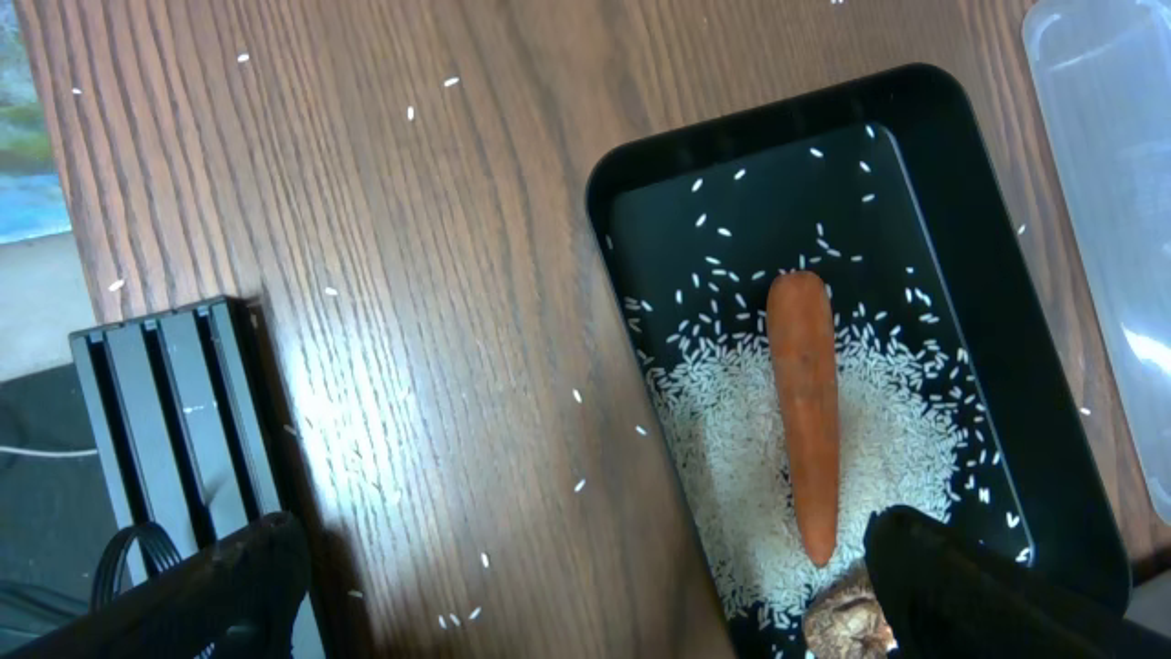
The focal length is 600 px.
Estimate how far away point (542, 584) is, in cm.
26.6
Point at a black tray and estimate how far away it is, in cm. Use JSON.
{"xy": [623, 202], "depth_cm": 27.9}
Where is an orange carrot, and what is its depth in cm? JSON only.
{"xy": [804, 412], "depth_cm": 26.0}
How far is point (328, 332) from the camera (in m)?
0.261
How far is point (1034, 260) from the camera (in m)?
0.309
